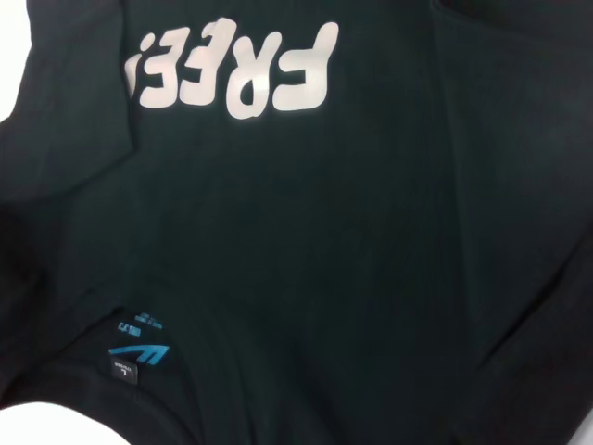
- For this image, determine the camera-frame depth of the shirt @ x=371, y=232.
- 24.1 cm
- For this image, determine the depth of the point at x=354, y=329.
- 23.5 cm
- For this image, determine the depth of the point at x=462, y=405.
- 20.1 cm
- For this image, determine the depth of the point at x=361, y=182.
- 25.0 cm
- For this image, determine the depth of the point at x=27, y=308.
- 37.9 cm
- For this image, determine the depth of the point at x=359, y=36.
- 27.1 cm
